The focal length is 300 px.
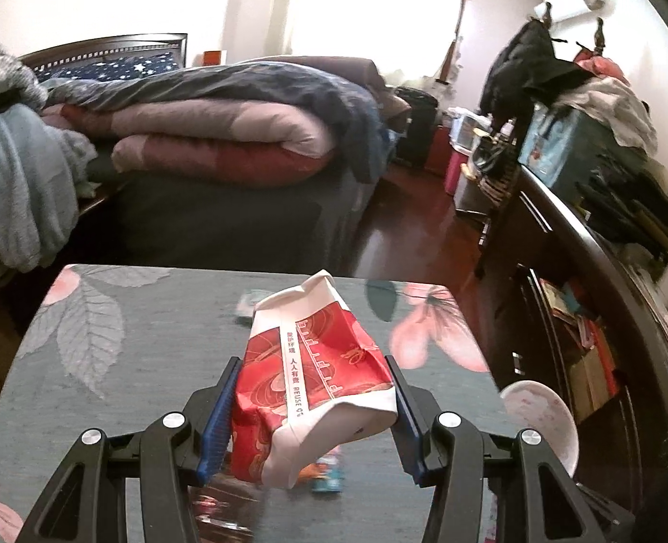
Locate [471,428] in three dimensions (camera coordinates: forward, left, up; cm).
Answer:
(6.7, -3.9, -4.3)

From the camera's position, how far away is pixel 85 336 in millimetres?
231

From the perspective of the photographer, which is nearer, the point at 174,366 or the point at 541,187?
the point at 174,366

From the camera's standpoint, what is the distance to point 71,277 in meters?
0.283

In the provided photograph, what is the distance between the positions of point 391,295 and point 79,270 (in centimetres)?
44.0

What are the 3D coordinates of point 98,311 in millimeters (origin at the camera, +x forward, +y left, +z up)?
(259, 273, -43)

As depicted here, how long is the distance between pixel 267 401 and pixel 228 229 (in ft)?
1.856

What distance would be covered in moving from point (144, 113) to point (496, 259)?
1.418 m

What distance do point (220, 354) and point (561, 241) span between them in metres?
0.995

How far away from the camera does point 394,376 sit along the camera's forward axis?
3.90 inches

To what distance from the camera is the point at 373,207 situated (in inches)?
71.60

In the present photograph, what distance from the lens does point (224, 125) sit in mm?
479

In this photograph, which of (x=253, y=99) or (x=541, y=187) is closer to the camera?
(x=253, y=99)

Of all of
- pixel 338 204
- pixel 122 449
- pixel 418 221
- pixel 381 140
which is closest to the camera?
pixel 122 449

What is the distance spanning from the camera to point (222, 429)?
7.6cm

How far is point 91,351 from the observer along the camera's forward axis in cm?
22.1

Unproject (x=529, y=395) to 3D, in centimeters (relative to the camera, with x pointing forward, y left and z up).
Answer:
(42.5, -37.3, -22.3)

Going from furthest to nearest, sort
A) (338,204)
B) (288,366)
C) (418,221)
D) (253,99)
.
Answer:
(418,221) → (338,204) → (253,99) → (288,366)

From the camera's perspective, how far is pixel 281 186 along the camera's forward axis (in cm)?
53.1

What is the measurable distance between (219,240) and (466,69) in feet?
9.556

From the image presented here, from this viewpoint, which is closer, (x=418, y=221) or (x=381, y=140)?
(x=381, y=140)

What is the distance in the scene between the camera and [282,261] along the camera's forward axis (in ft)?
2.019

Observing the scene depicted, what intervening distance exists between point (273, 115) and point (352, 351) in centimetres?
47.4
